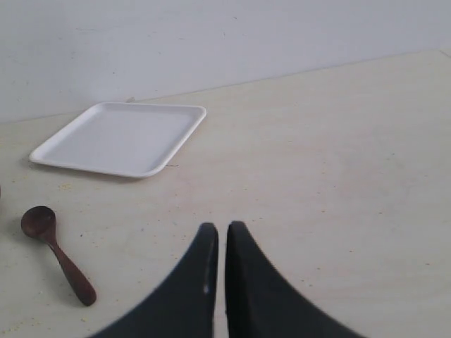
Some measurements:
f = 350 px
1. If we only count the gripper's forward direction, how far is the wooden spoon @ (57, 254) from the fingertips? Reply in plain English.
To be level with the wooden spoon @ (57, 254), the gripper must still advance 226 millimeters.
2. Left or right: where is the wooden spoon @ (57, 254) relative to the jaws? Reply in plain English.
The side of the gripper that the wooden spoon @ (57, 254) is on is the left.
